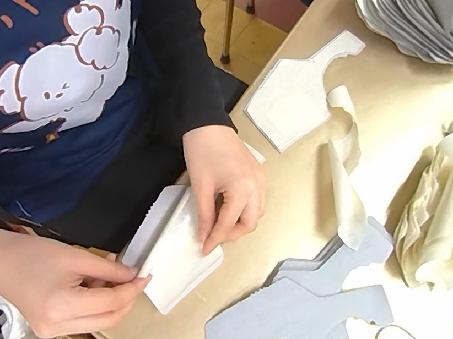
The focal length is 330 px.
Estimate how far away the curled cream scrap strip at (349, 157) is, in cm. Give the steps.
Edges: (336, 86), (355, 249)
Physical span ≈ 17.3 cm
Span in pixels = sqrt((355 - 336)^2 + (249 - 86)^2) = 164 px
Depth = focal length * physical span / span in pixels = 330 * 17.3 / 164 = 34.8 cm
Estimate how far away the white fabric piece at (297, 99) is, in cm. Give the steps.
Edges: (260, 132), (356, 36)
Physical span ≈ 16.3 cm
Span in pixels = sqrt((356 - 260)^2 + (132 - 36)^2) = 136 px
Depth = focal length * physical span / span in pixels = 330 * 16.3 / 136 = 39.6 cm
